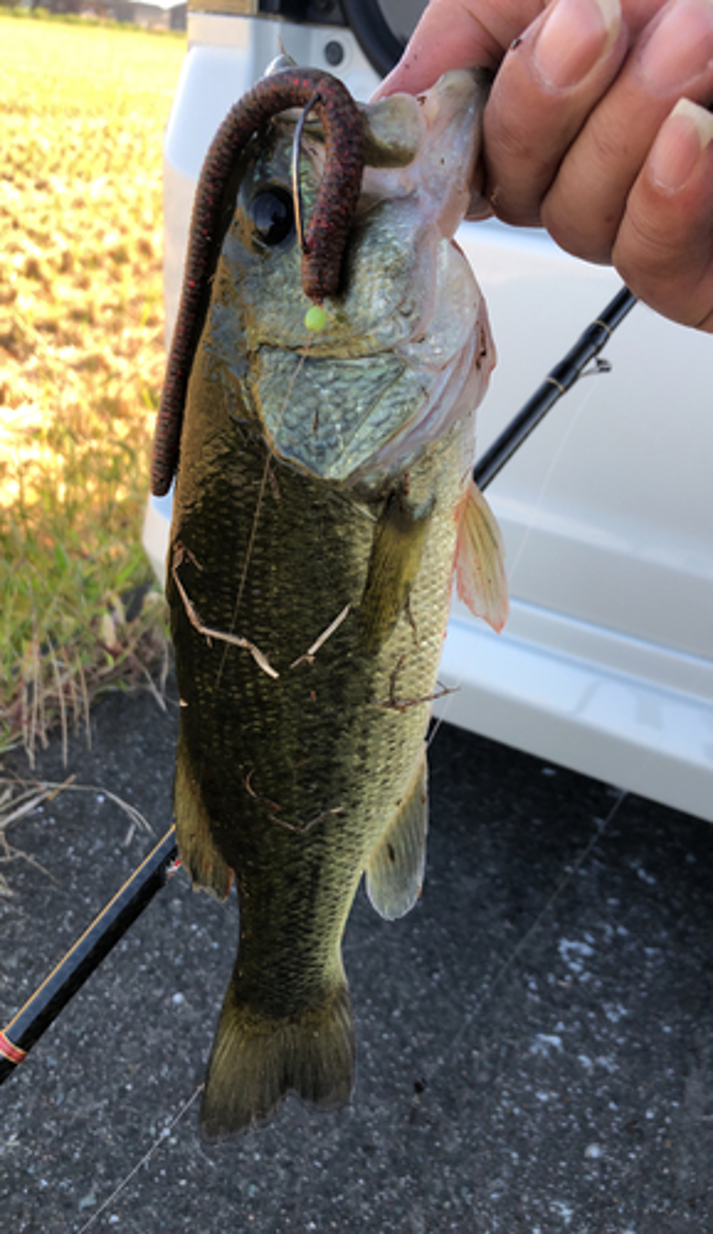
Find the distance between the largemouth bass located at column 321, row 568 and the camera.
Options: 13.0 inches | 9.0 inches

13.0 inches

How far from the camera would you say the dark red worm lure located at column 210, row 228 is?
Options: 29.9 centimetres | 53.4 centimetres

29.9 centimetres

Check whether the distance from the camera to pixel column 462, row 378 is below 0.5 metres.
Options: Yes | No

Yes

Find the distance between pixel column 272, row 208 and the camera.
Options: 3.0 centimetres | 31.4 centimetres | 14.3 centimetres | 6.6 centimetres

31.4 centimetres

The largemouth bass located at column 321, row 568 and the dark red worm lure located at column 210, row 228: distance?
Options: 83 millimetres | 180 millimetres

83 millimetres

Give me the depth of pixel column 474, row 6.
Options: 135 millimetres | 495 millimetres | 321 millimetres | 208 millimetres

321 millimetres

